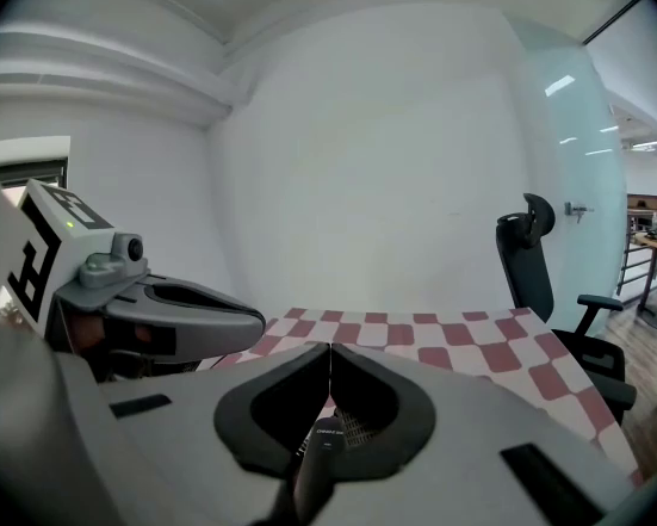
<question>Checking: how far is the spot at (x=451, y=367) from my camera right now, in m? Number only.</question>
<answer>0.283</answer>
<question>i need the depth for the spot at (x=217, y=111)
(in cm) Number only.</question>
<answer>95.7</answer>
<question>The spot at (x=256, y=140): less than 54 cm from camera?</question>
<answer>Nope.</answer>
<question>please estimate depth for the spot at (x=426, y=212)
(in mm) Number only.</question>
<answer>872</answer>
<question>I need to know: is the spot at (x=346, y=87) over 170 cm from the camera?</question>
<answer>Nope.</answer>
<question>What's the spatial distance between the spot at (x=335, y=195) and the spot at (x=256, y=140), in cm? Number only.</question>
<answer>69.6</answer>
